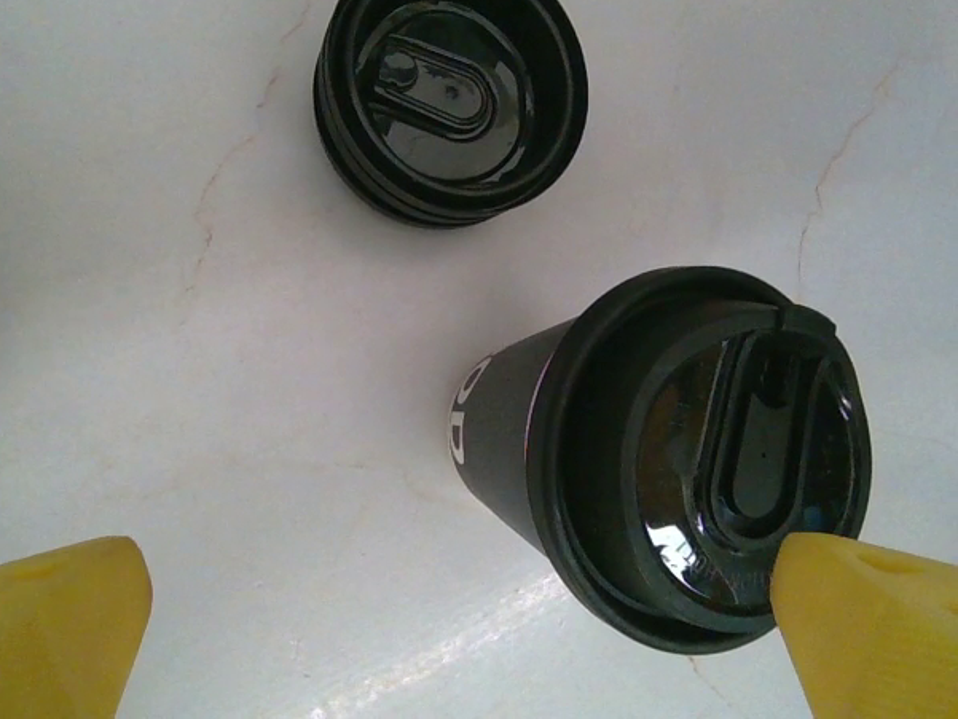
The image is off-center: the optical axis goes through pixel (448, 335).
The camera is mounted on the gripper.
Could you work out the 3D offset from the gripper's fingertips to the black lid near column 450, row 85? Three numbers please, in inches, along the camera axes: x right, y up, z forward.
(0.0, 4.8, 4.8)

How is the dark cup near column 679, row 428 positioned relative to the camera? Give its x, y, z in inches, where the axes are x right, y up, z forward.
(1.9, -0.7, 5.0)

